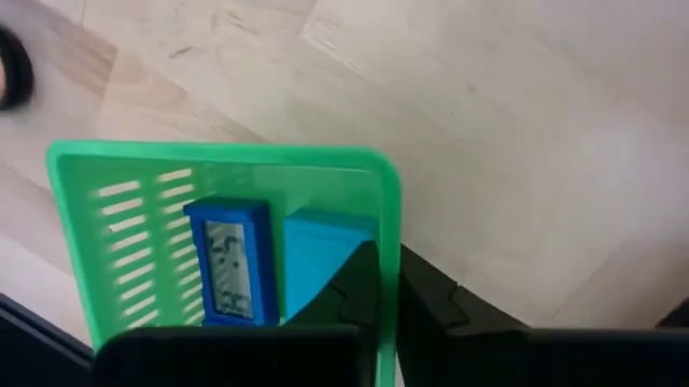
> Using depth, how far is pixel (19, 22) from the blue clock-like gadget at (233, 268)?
0.165 m
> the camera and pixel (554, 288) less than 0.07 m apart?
No
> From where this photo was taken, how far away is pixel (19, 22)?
0.173 m
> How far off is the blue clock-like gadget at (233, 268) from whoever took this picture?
0.156 m
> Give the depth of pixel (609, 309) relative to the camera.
0.161 m
